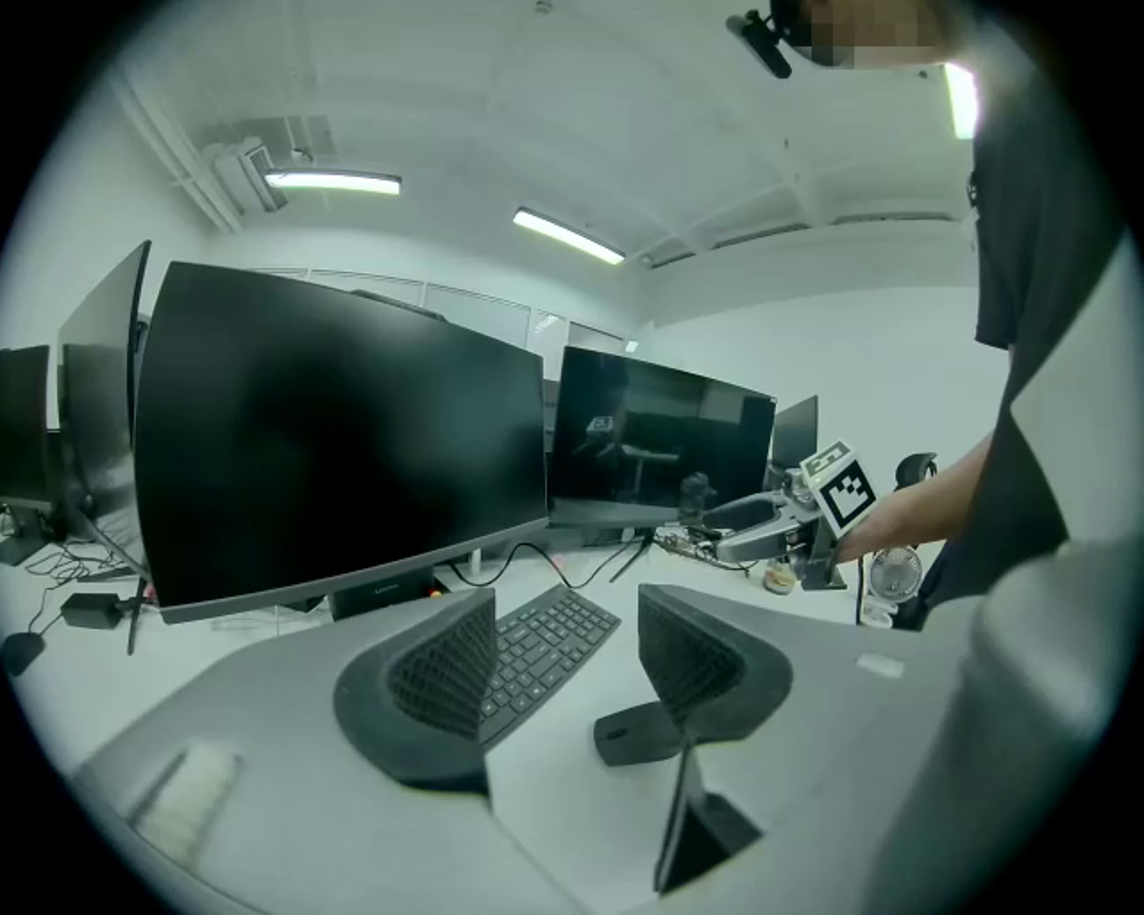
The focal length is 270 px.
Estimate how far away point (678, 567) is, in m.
0.609
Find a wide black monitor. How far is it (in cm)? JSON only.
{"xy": [649, 444], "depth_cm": 57.0}
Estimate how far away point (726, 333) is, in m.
2.708
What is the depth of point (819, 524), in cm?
21.1
